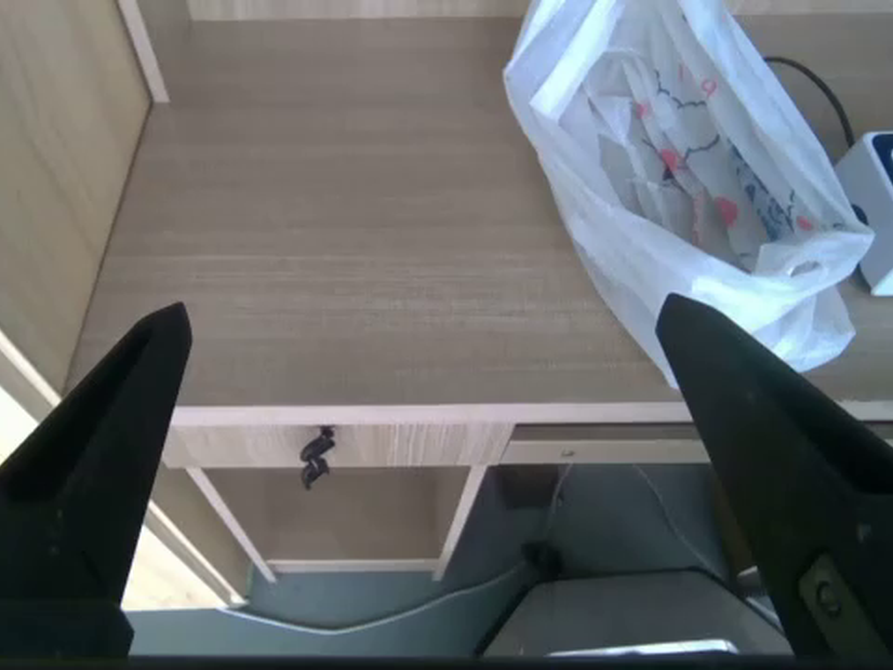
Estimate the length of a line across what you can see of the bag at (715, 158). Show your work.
Actual size ≈ 18.0 cm
Edges: (575, 247), (797, 108)
Size in the image = √((797 − 575)² + (247 − 108)²) = 262 px
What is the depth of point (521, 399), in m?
0.405
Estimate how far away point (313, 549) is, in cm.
93.3
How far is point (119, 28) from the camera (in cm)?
50.0
